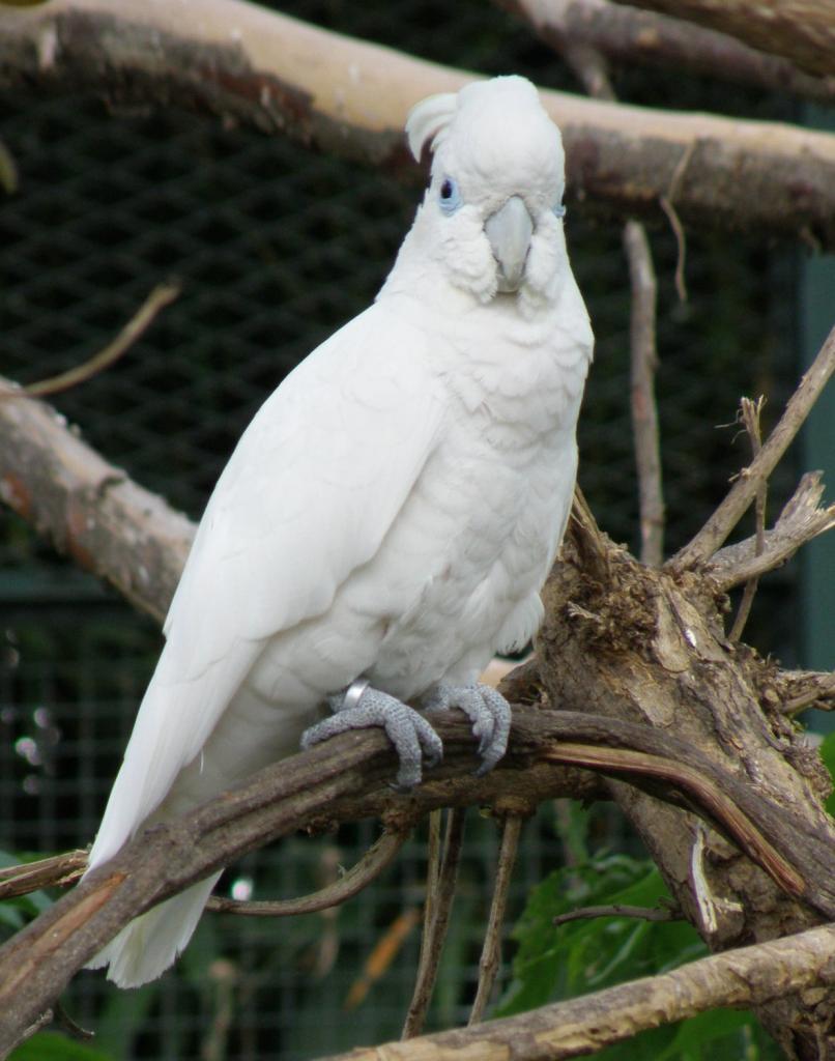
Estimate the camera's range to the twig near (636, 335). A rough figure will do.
82 cm.
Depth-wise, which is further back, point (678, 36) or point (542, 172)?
Point (678, 36).
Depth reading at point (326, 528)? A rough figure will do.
62 cm.
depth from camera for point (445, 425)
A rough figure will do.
63 cm.
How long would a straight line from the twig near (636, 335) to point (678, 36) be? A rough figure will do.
18 cm.
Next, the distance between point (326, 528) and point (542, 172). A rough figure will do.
12 cm.
